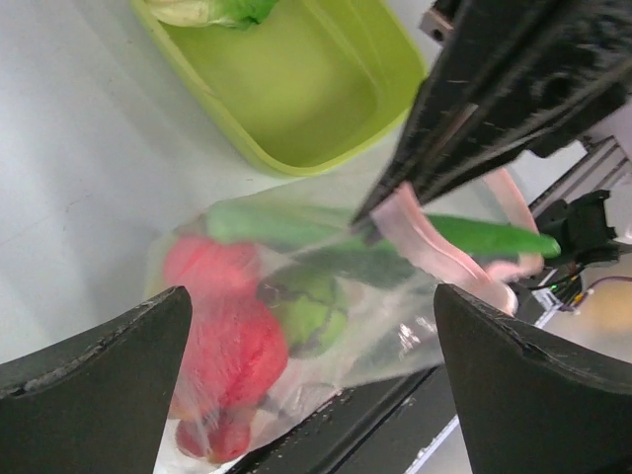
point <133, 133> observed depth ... 47 centimetres
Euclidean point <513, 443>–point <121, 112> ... 49 centimetres
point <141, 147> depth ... 47 centimetres
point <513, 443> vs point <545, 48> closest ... point <513, 443>
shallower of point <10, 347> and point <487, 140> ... point <487, 140>
